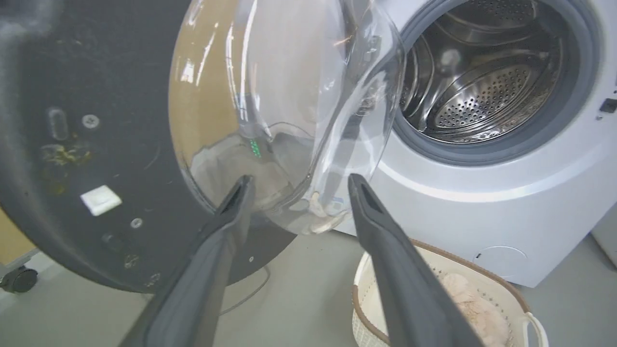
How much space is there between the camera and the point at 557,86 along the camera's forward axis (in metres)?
0.392

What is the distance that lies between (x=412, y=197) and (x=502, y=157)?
7.79 inches

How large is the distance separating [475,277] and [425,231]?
5.67 inches

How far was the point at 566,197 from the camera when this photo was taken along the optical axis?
436 millimetres

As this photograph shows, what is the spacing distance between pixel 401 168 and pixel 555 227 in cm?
34.0

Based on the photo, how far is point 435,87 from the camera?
2.518ft

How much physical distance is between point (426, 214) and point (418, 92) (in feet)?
1.444

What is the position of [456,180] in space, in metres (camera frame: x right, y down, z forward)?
(0.333, 0.028, 0.517)

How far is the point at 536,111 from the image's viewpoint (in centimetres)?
43.3

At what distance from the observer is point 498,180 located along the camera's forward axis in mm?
486

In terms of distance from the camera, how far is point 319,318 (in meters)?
0.536

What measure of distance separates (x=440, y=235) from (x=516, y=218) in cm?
16.3

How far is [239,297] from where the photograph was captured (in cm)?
57.8

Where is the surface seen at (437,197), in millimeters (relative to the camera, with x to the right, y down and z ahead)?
(302, 70, 537)

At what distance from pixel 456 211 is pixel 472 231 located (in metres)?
0.067

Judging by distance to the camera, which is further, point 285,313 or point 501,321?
point 285,313

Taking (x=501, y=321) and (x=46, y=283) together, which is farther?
(x=46, y=283)

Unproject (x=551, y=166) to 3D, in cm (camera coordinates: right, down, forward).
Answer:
(47.9, -0.3, 43.5)

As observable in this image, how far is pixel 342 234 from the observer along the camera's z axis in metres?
0.743

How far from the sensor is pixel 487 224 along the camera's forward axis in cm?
52.5

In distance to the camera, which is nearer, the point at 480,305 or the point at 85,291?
the point at 480,305
